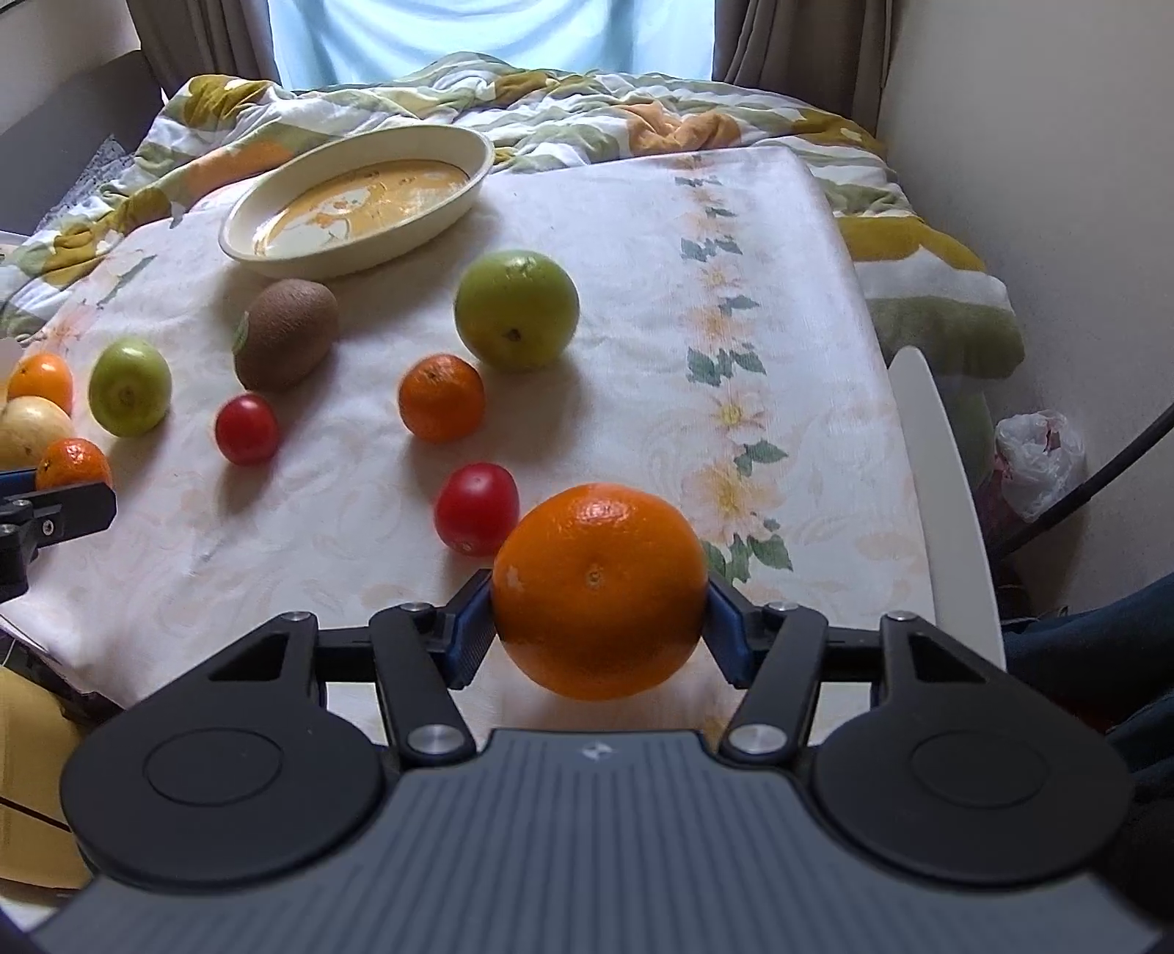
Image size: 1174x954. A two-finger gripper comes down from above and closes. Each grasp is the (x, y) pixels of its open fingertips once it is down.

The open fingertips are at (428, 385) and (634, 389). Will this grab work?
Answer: No

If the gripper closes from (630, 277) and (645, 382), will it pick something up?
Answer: No

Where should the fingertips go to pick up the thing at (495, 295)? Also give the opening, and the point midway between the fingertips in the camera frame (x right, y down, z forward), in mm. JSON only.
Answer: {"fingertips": [[435, 320], [610, 325]], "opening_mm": 79, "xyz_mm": [-32, -57, 234]}

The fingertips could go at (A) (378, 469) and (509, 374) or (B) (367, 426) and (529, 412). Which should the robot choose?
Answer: B

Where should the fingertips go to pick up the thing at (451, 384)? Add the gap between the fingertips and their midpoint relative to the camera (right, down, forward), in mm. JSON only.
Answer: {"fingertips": [[394, 410], [504, 409]], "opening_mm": 48, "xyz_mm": [-59, -17, 217]}

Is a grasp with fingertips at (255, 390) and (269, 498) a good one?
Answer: Yes

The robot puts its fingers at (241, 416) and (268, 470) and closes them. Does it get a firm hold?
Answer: Yes

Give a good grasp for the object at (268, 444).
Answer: [[245, 503], [275, 385]]

